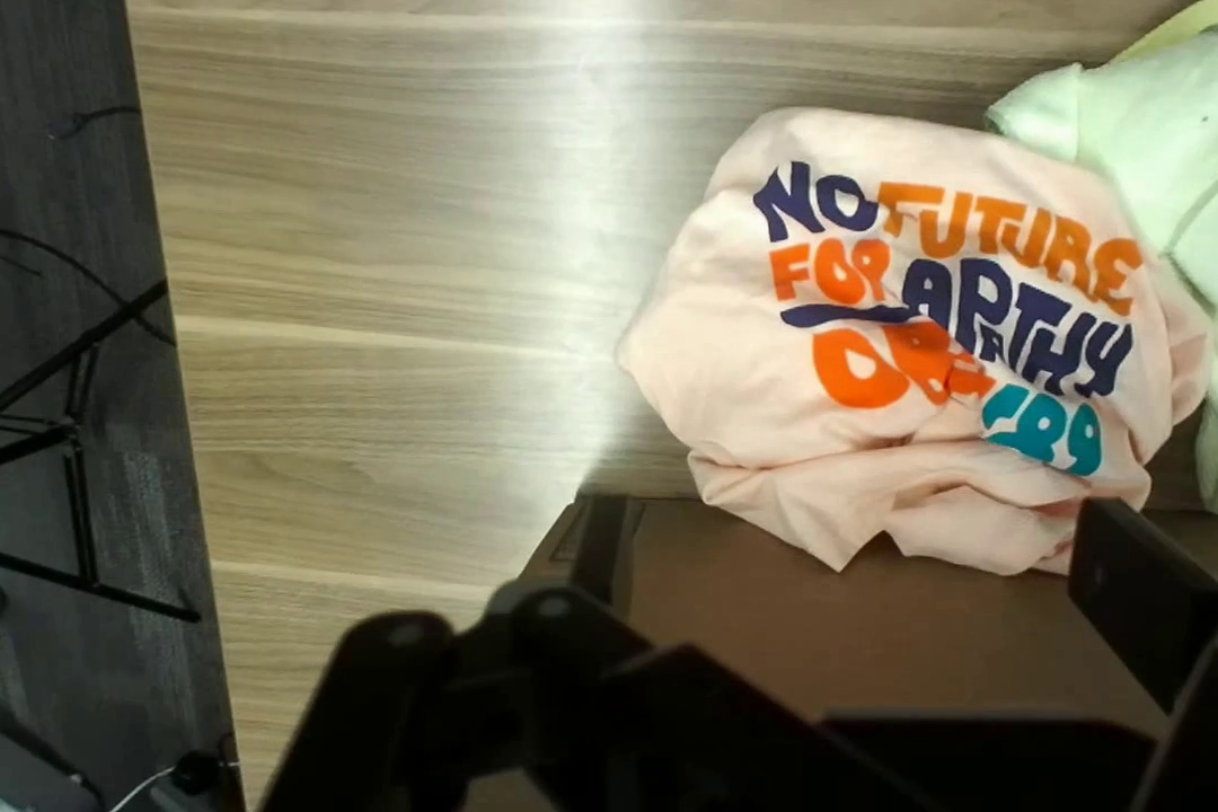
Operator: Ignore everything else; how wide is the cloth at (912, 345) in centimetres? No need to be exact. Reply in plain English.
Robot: 25cm wide.
